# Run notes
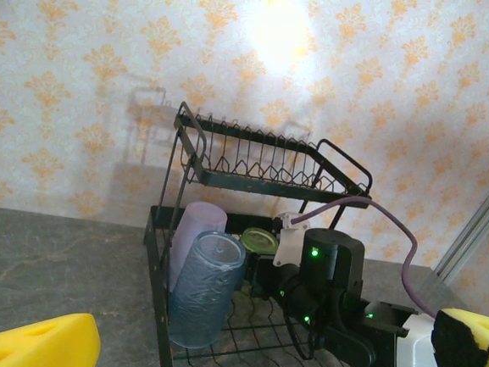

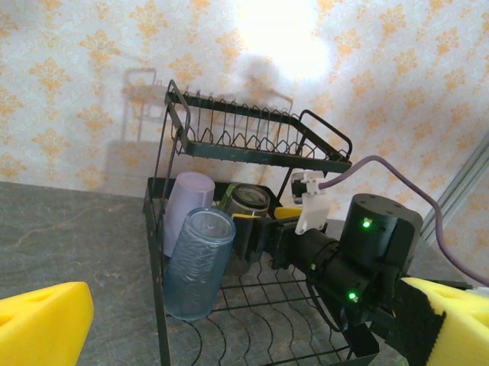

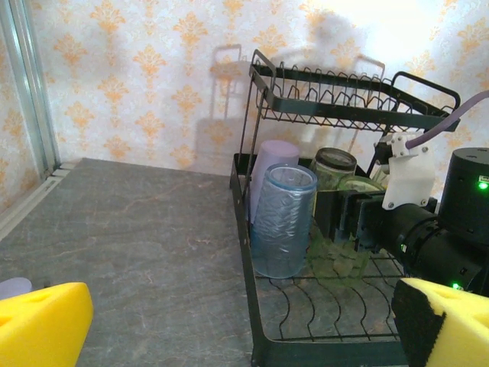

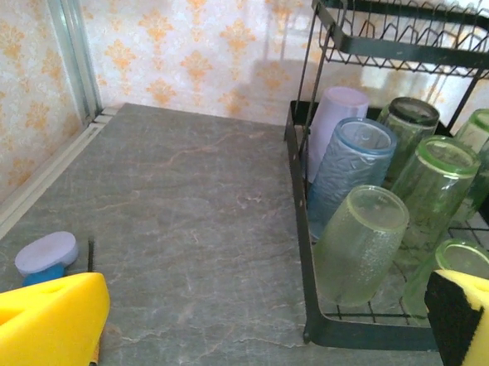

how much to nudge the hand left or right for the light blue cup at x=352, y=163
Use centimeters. right 8.8 cm
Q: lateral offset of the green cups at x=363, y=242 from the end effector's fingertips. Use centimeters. right 8.8 cm
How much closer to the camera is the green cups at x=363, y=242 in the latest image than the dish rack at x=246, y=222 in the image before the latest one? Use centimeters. 15.0 cm
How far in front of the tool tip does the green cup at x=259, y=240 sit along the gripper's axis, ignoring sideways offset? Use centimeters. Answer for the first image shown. around 34.4 cm
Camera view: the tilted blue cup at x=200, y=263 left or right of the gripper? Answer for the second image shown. left
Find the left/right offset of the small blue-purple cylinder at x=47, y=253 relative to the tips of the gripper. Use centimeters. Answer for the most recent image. left 23.7 cm
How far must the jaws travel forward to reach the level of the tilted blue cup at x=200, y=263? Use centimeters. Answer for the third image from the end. around 22.4 cm
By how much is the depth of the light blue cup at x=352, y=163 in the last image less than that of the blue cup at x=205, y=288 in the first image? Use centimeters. 5.2 cm
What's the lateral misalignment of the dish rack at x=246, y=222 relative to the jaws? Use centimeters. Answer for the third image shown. right 0.2 cm
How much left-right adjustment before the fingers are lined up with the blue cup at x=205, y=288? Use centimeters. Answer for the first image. left 7.3 cm
